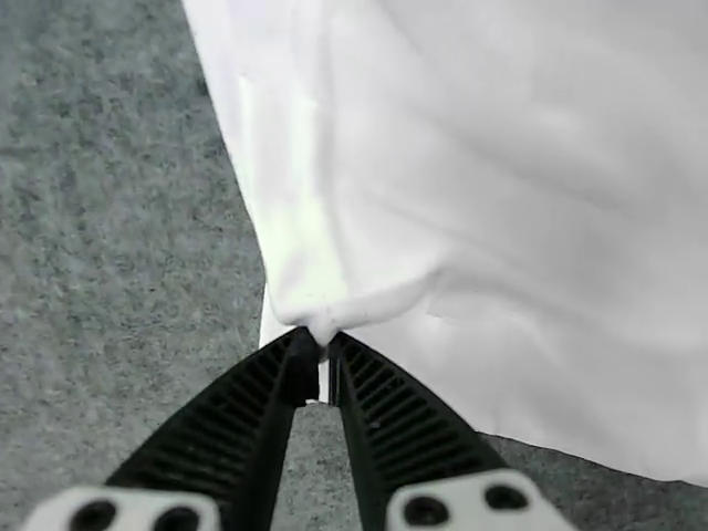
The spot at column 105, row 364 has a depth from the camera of 15.8cm.
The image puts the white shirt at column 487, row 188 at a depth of 13.1cm.
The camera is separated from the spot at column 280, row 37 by 11.7cm.
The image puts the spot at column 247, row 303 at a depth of 14.9cm.
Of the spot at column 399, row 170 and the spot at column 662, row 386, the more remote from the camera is the spot at column 662, row 386.
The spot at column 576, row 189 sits 13.1cm from the camera.
